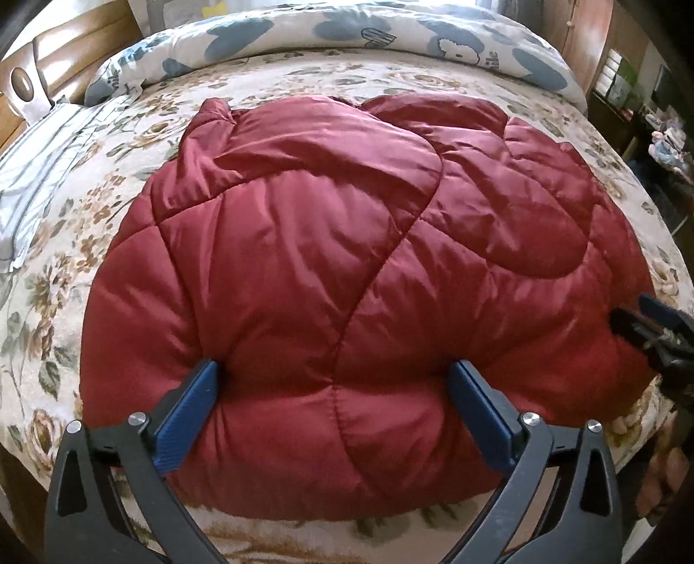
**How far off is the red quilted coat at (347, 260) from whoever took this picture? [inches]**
~4.2 in

